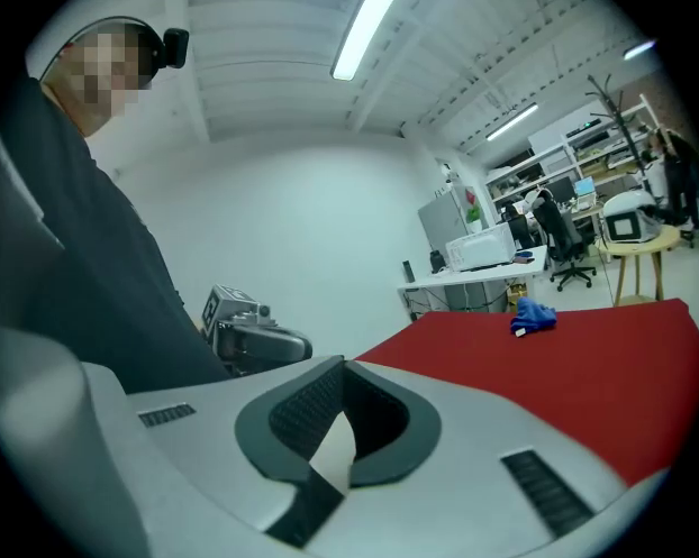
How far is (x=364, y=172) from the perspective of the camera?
173.1 centimetres

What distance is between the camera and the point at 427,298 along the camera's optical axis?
1.602m

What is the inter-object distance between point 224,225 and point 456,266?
1944 mm

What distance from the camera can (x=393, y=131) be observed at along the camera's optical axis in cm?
206.5

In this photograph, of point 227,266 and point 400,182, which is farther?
point 400,182

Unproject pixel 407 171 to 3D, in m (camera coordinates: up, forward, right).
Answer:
(1.450, 2.000, 0.786)

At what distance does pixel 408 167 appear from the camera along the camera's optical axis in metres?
2.023

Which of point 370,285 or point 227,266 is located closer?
point 227,266

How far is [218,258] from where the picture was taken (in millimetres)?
1135

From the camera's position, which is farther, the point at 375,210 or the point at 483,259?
the point at 375,210

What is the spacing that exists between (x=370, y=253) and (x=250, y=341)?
1517 mm

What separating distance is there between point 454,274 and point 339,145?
6.048 ft

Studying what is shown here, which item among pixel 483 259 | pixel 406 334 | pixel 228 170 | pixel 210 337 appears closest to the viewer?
pixel 210 337

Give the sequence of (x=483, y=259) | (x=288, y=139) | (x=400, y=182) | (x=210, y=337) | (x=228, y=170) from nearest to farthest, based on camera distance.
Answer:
(x=210, y=337) → (x=483, y=259) → (x=228, y=170) → (x=288, y=139) → (x=400, y=182)

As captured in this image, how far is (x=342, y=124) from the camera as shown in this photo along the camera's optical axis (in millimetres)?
1724

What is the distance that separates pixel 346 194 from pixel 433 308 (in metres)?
1.466

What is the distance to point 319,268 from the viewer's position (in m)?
1.426

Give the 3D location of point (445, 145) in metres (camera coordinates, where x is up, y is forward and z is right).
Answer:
(2.204, 2.161, 1.606)

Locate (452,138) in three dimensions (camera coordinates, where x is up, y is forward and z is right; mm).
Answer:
(2865, 2573, 2128)

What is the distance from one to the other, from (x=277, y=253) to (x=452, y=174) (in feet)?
8.535

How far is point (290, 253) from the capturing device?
1.351 m

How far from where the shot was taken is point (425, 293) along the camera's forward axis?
1.585 metres

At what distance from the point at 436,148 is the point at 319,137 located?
5.748 ft
